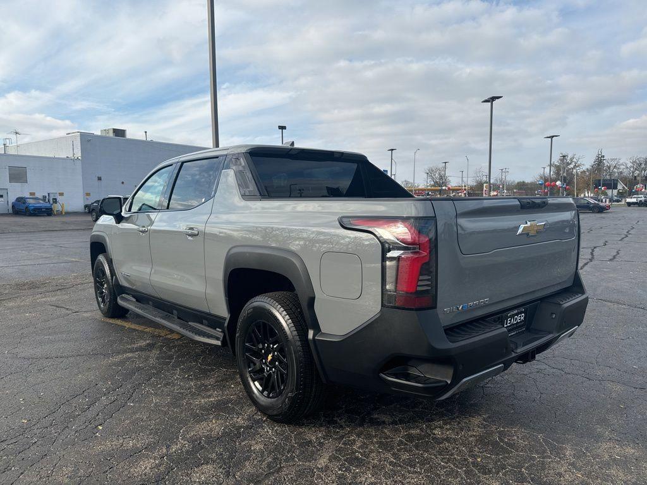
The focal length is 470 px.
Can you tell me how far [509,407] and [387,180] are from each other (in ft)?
8.04

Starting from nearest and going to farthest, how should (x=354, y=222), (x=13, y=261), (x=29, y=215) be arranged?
(x=354, y=222) < (x=13, y=261) < (x=29, y=215)

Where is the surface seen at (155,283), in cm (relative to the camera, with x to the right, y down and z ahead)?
(-159, 39, 450)

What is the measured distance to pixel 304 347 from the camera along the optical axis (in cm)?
292

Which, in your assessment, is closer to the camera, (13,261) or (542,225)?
(542,225)

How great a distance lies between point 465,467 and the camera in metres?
2.70

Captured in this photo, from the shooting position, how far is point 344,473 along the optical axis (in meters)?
2.65

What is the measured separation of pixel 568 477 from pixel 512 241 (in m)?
1.35

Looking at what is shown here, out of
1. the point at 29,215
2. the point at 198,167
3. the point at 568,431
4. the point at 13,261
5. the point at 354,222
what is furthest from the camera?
the point at 29,215

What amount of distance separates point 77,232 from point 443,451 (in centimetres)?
2327

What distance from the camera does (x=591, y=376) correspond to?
4047mm

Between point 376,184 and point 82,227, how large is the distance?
2595cm

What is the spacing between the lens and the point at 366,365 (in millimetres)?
2633

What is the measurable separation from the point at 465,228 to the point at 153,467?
2233 mm

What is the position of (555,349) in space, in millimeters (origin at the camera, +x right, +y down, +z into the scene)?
(2319, 1069, 4730)

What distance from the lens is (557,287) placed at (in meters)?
3.52

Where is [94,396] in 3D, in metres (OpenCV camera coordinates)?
(-1.76, 1.19, 3.65)

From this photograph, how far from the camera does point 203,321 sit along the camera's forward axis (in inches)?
157

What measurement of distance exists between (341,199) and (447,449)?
1653 millimetres

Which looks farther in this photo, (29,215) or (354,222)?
(29,215)

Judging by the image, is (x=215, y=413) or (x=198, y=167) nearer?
(x=215, y=413)

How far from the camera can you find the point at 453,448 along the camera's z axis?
291 centimetres

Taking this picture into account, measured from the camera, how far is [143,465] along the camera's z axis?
2.73 meters
